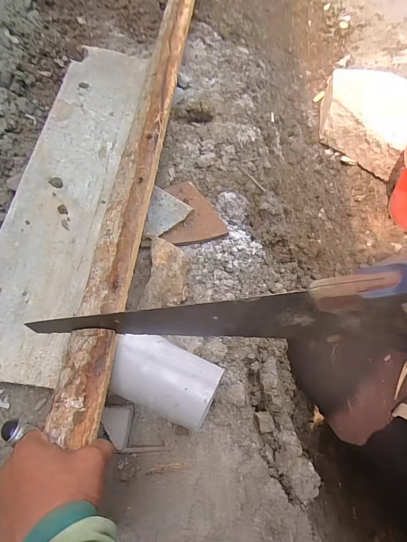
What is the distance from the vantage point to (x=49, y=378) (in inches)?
17.19

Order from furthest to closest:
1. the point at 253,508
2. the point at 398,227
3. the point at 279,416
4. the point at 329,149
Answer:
the point at 329,149 > the point at 398,227 > the point at 279,416 > the point at 253,508

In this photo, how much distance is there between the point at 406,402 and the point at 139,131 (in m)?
0.558

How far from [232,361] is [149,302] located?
0.151m

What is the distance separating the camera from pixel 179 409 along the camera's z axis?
0.373 metres

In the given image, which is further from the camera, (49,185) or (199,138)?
(199,138)

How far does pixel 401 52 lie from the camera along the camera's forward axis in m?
1.221

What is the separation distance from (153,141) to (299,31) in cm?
99.8

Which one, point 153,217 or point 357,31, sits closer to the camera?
point 153,217

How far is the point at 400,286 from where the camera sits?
25.5cm

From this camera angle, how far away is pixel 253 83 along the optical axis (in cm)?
79.5

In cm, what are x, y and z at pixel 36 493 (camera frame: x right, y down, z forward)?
(-14.1, 18.9, 25.3)

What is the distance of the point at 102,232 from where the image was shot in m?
0.467

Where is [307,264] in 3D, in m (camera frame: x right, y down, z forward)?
(0.217, -0.006, 0.706)

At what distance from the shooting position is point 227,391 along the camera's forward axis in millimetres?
450

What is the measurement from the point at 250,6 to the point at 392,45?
0.488 metres

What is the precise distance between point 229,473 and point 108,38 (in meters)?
0.913

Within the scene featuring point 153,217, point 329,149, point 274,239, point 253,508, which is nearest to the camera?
point 253,508

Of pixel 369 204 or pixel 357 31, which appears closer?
pixel 369 204

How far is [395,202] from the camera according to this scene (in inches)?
34.67

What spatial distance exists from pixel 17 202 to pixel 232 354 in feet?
1.390

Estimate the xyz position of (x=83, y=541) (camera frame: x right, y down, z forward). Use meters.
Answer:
(-0.088, 0.199, 0.214)

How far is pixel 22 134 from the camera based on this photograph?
683mm
